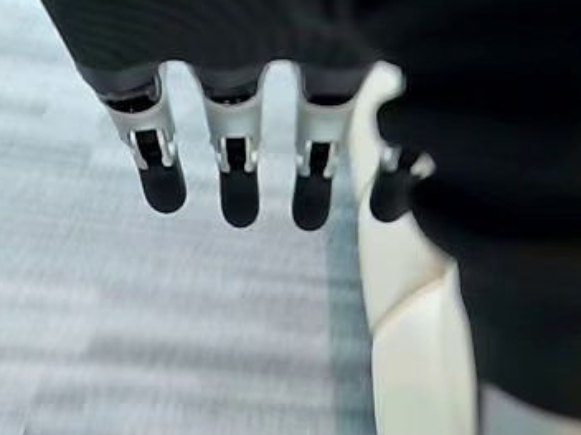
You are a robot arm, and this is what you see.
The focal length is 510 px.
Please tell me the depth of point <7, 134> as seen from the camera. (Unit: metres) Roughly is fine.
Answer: 0.75
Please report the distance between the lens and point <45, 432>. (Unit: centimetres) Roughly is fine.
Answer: 51
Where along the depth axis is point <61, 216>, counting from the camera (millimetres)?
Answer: 679
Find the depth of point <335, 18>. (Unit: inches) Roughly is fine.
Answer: 3
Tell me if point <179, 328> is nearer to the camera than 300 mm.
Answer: No.
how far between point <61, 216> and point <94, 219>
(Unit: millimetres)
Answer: 39
